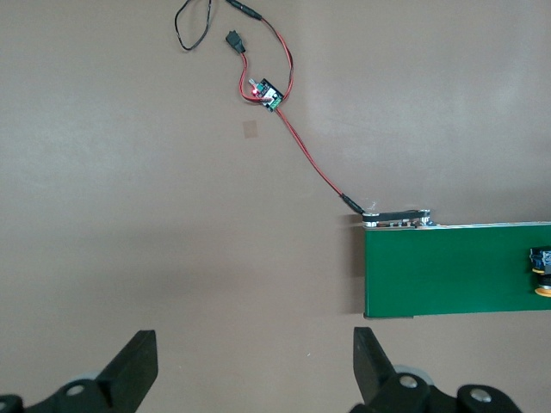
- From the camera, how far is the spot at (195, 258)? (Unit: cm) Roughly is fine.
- approx. 62 cm
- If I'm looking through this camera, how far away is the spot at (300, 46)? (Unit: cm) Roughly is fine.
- approx. 57 cm
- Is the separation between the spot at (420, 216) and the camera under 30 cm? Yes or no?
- no
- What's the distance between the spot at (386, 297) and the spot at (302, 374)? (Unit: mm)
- approx. 239 mm
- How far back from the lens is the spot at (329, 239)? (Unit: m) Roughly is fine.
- approx. 0.61 m
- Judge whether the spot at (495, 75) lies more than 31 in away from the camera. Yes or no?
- no
